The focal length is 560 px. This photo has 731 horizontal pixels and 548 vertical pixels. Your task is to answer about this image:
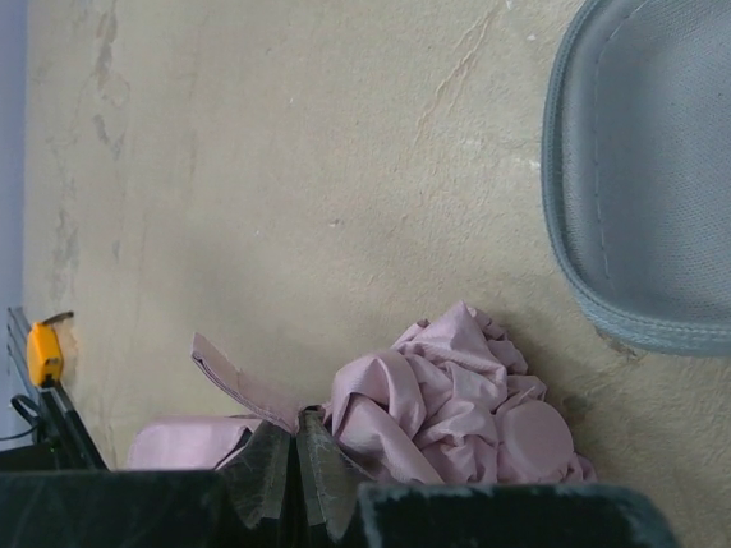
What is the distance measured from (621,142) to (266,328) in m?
0.165

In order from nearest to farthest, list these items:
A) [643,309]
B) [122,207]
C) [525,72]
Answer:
[643,309]
[525,72]
[122,207]

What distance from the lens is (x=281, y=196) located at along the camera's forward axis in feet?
0.746

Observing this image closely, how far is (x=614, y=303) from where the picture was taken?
0.089 metres

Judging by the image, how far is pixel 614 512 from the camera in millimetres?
34

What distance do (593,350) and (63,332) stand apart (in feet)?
1.663

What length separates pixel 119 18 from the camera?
357mm

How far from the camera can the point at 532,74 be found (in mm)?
145

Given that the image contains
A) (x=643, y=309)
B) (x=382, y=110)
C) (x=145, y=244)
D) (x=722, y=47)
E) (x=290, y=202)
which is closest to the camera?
(x=643, y=309)

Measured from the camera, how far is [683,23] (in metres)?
0.116

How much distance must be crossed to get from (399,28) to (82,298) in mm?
391

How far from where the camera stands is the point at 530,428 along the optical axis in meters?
0.129

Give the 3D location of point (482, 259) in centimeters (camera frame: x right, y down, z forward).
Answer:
(3.2, -0.4, 15.8)

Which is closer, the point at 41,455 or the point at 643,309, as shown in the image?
the point at 643,309

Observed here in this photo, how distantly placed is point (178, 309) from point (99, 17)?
244 mm

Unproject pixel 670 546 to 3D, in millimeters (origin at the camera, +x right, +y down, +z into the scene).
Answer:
(17, 15, 33)

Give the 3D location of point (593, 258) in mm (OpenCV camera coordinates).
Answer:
(37, -3, 96)

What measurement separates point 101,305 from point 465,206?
349mm

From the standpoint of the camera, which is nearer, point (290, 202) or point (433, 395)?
point (433, 395)

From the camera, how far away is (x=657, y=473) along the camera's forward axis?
12.7 centimetres

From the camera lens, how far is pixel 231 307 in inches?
10.31

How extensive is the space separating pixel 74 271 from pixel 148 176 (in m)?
0.191

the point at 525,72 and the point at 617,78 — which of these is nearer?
the point at 617,78
